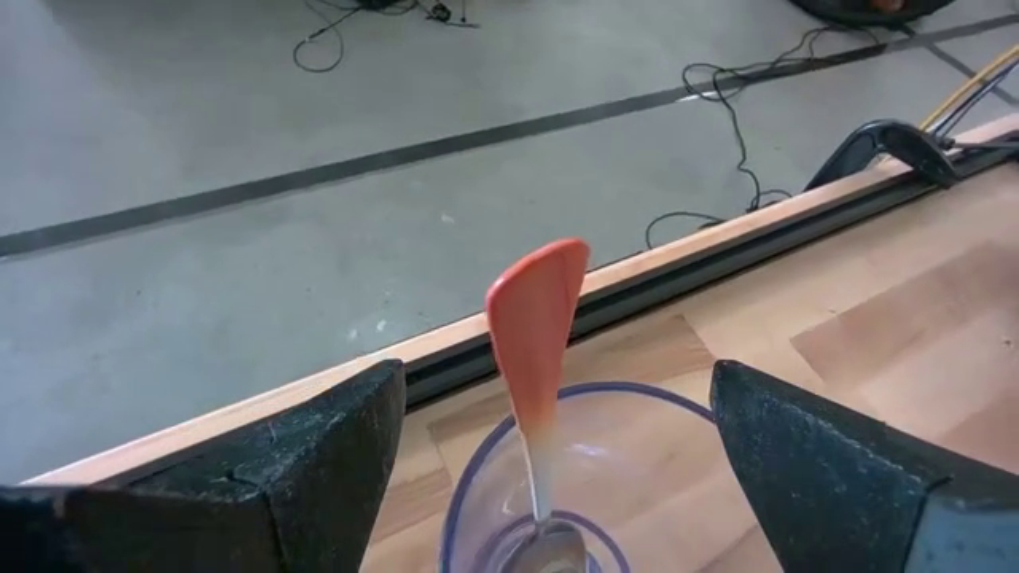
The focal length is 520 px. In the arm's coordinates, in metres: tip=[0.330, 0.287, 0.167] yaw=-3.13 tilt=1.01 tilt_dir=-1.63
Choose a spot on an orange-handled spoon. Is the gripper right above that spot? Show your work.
Orange-handled spoon: at (534, 344)
Spot straight below the gripper: (560, 385)
Gap right in the image ≈ -0.007 m
Gap up in the image ≈ 0.002 m
Image right, in the arm's axes = (cos(yaw), sin(yaw)) = (cos(-3.13), sin(-3.13)) = (-1.000, -0.012)
Image up, in the arm's axes = (-sin(yaw), cos(yaw)) = (0.012, -1.000)
Move = gap right * image right + gap up * image up = -0.007 * (-1.000, -0.012) + 0.002 * (0.012, -1.000) = (0.007, -0.002) m
Goal = tip + move = (0.330, 0.287) + (0.007, -0.002) = (0.337, 0.285) m
Distance to move = sqrt(0.007^2 + (-0.002)^2) = 0.007 m
Lined up (within 0.02 m)? 0.007 < 0.02, so yes
